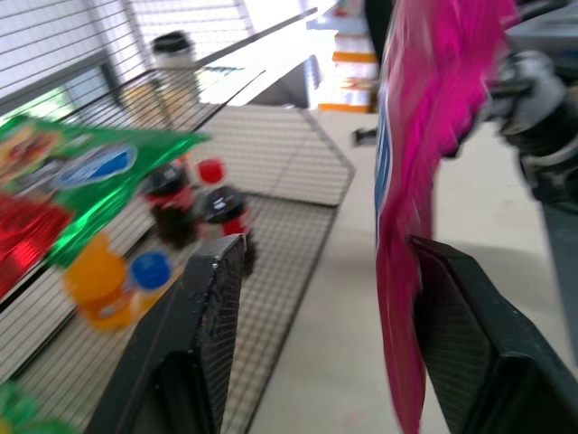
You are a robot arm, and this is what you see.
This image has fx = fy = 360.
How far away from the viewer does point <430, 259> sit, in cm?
7.9
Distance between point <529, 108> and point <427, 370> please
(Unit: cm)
30.9
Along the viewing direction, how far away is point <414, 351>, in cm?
8.4
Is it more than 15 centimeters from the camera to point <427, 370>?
No
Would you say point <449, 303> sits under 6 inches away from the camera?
Yes
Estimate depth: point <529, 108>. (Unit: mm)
300
